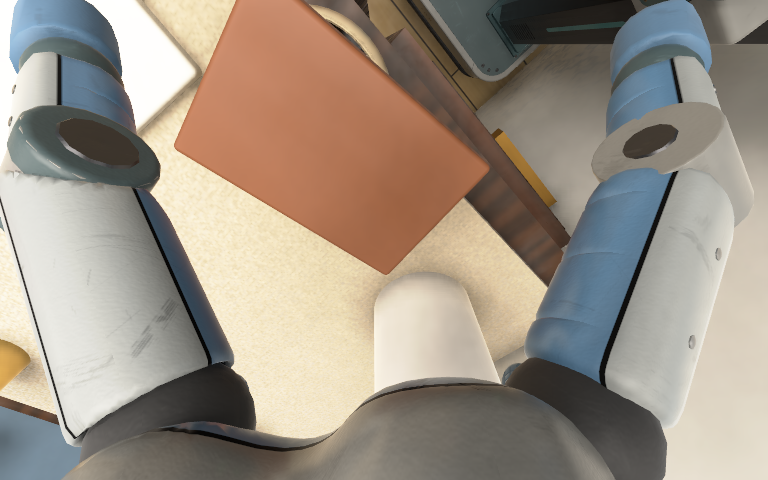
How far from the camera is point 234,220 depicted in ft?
1.065

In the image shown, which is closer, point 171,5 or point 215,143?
point 215,143

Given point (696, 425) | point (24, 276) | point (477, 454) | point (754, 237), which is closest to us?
point (477, 454)

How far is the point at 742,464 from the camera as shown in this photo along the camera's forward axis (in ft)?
0.808

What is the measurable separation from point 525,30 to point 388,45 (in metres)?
0.579

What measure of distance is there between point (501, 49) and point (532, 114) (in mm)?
182

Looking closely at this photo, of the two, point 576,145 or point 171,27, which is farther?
point 576,145

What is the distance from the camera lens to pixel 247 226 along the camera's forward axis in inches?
12.95

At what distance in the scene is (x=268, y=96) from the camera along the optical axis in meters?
0.190

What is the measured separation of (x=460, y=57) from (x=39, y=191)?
947 mm

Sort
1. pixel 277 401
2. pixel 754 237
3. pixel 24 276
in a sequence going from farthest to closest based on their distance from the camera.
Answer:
pixel 277 401 → pixel 754 237 → pixel 24 276

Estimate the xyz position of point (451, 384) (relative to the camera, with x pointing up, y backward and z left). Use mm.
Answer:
(-17, -36, -8)

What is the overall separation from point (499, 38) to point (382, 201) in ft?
2.599

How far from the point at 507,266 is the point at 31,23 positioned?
0.379 meters

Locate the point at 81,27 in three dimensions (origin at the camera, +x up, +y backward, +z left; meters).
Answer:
(0.053, -0.078, 0.075)

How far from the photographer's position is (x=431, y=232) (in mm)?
339

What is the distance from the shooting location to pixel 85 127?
6.0 centimetres

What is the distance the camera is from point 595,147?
0.576m

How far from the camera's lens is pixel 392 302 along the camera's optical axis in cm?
34.4

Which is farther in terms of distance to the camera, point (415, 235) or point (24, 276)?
point (415, 235)

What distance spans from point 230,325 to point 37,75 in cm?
39.0

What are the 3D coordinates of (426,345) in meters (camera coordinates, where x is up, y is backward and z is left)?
(-0.093, -0.279, -0.038)

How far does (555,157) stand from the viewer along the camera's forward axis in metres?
0.642
